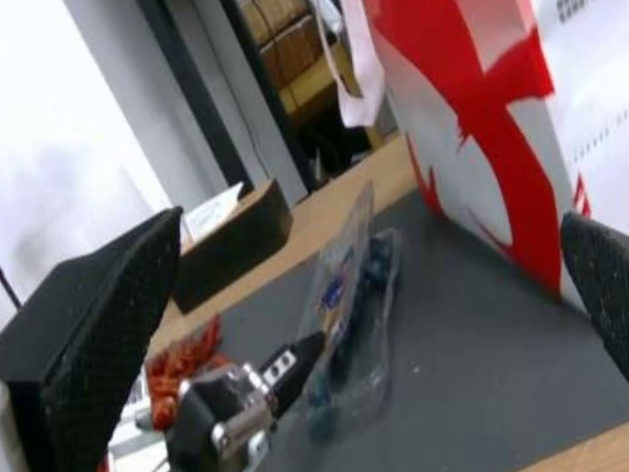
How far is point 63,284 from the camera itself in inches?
3.60

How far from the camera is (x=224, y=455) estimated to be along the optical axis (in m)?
0.283

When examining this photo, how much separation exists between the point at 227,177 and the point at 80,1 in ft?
1.347

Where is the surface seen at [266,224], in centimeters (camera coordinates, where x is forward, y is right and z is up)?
(77.9, -8.1, 1.4)

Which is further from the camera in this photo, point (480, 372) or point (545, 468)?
point (480, 372)

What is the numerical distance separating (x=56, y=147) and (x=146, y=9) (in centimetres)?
29.2

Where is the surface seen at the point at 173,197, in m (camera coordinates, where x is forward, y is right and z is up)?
(1.011, -0.308, 0.063)

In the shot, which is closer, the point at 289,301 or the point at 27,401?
the point at 27,401

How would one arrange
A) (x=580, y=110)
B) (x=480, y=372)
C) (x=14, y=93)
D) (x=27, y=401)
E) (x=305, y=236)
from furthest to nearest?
1. (x=14, y=93)
2. (x=305, y=236)
3. (x=480, y=372)
4. (x=580, y=110)
5. (x=27, y=401)

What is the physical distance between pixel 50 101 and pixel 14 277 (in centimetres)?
33.5

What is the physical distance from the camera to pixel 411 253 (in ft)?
1.677

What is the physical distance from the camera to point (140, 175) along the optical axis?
3.191 ft

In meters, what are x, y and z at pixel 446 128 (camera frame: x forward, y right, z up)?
(0.350, 0.104, 0.063)

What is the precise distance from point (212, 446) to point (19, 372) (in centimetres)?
21.8

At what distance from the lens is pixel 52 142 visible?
96.7 cm

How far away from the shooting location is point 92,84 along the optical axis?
926 millimetres

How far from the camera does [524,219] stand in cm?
31.9

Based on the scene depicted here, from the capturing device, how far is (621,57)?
25.8 centimetres

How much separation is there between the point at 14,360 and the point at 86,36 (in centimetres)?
98.3

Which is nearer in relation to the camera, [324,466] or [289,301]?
[324,466]

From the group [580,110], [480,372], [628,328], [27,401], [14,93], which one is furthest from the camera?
[14,93]

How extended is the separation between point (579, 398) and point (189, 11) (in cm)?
126.6

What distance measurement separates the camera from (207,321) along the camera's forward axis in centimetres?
74.6
